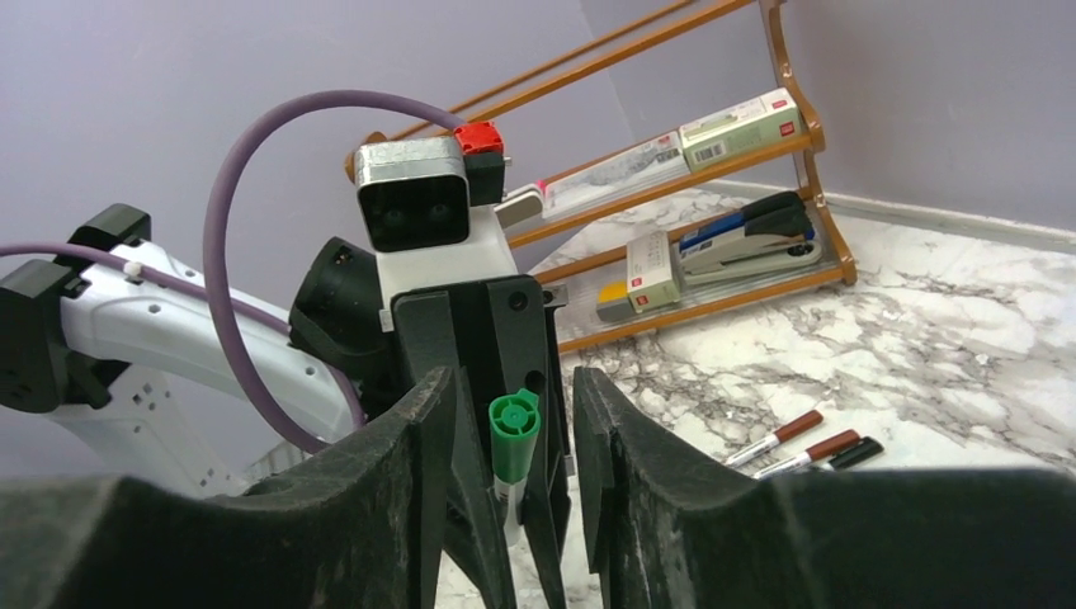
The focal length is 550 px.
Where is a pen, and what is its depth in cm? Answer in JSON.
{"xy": [789, 430], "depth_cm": 46.5}
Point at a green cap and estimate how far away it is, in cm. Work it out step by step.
Pixel: (513, 409)
Opposite edges: (492, 438), (537, 435)
Apparent size = √((537 - 492)² + (438 - 435)²) = 45 px
True size ≈ 1.1 cm
Distance = focal length × true size / apparent size = 550 × 1.1 / 45 = 13.4 cm
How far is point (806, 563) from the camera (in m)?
0.03
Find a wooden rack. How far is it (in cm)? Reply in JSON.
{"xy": [805, 145], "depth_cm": 52.0}
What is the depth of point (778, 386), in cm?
51.5
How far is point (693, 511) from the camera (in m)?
0.04
